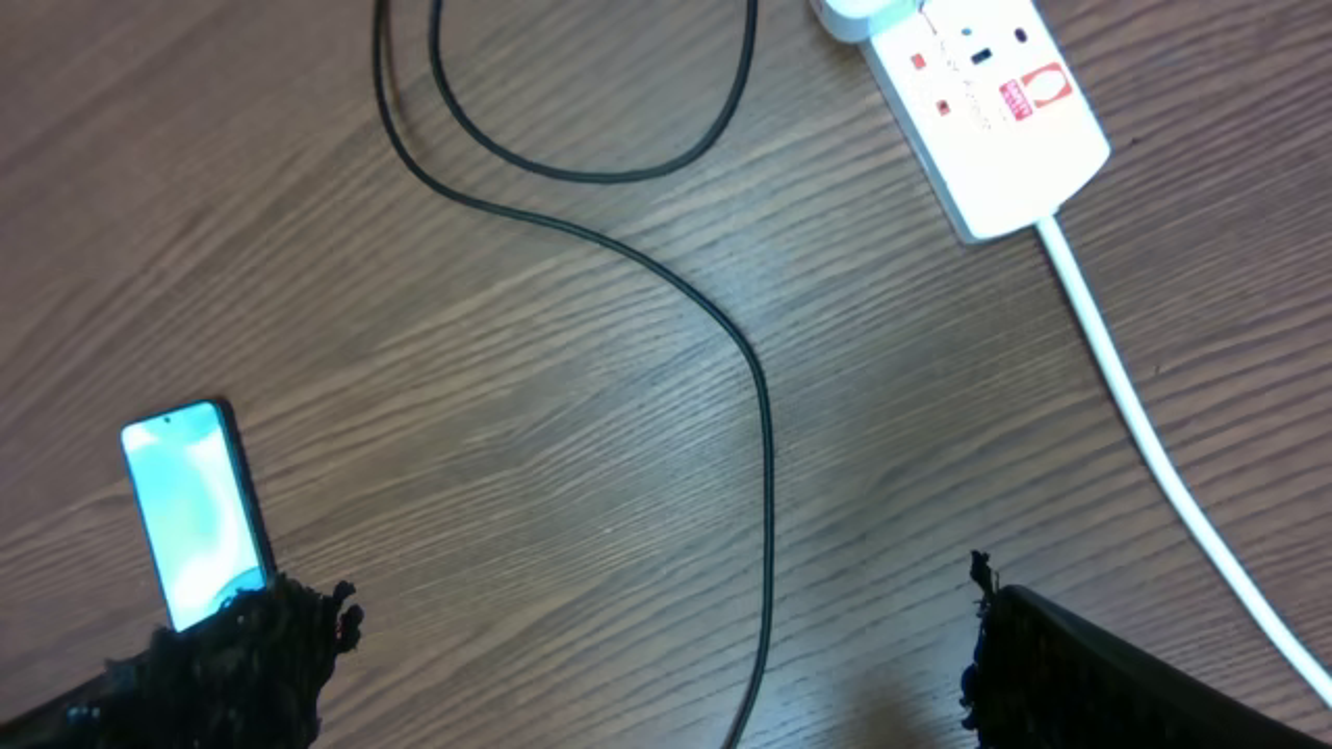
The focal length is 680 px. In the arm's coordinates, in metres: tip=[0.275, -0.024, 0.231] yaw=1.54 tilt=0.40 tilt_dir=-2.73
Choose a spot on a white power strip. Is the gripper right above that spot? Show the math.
White power strip: at (983, 94)
Where the gripper would land: (750, 411)
Error right in the picture ~ 0.096 m
Error up in the picture ~ 0.140 m
Picture right, in the arm's axes = (cos(yaw), sin(yaw)) = (cos(1.54), sin(1.54)) = (0.031, 1.000)
Picture up, in the arm's axes = (-sin(yaw), cos(yaw)) = (-1.000, 0.031)
Move = error right * picture right + error up * picture up = 0.096 * (0.031, 1.000) + 0.140 * (-1.000, 0.031) = (-0.137, 0.100) m
New position = tip + move = (0.275, -0.024) + (-0.137, 0.100) = (0.138, 0.076) m
Length of the move = sqrt((-0.137)**2 + 0.100**2) = 0.170 m
Lined up (within 0.02 m)? 0.170 >= 0.02, so no
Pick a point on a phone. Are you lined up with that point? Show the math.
Phone: at (182, 446)
Where the gripper would land: (750, 411)
Error right in the picture ~ -0.329 m
Error up in the picture ~ -0.031 m
Picture right, in the arm's axes = (cos(yaw), sin(yaw)) = (cos(1.54), sin(1.54)) = (0.031, 1.000)
Picture up, in the arm's axes = (-sin(yaw), cos(yaw)) = (-1.000, 0.031)
Move = error right * picture right + error up * picture up = -0.329 * (0.031, 1.000) + (-0.031) * (-1.000, 0.031) = (0.021, -0.330) m
New position = tip + move = (0.275, -0.024) + (0.021, -0.330) = (0.296, -0.354) m
Length of the move = sqrt(0.021**2 + (-0.330)**2) = 0.331 m
Lined up (within 0.02 m)? 0.331 >= 0.02, so no
